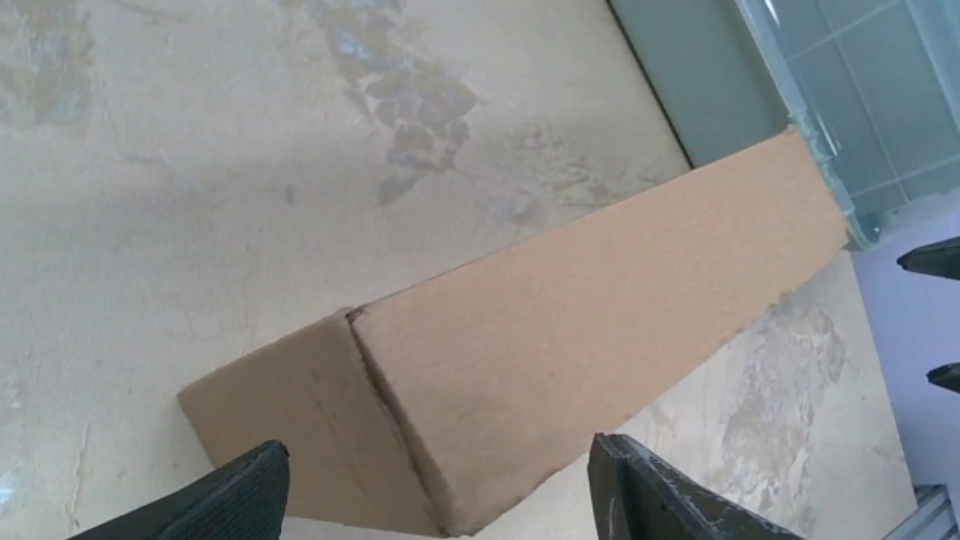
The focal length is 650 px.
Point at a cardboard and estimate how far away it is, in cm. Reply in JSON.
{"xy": [434, 397], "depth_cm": 15.8}
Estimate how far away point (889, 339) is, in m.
0.745
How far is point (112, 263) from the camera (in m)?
0.289
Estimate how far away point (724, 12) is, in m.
0.463
